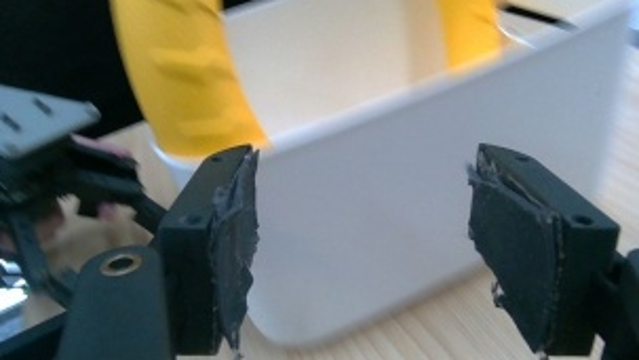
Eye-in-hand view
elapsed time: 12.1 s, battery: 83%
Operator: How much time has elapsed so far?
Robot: The elapsed time is 12.1 s.
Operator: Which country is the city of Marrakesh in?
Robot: Morocco
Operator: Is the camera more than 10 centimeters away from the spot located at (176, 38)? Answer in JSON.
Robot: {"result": true}
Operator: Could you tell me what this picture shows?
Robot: A blurry close-up shows two worn black gripper jaws in front of a white bin with yellow material over its edge, on a light wood-grain surface.
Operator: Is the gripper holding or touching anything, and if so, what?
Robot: Nothing clearly in its grip
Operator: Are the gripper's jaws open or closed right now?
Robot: The gripper is open, with a wide gap between its two jaws.
